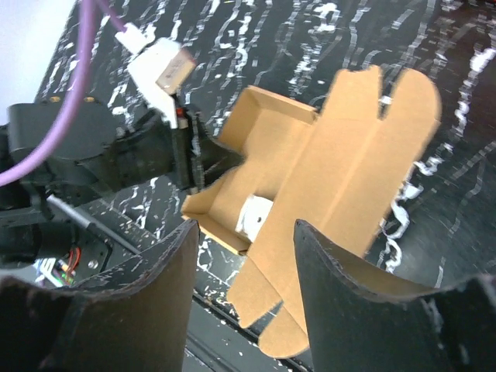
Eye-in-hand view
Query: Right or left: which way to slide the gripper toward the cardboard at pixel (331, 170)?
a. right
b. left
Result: a
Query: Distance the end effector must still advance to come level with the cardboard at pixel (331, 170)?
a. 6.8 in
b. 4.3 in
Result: b
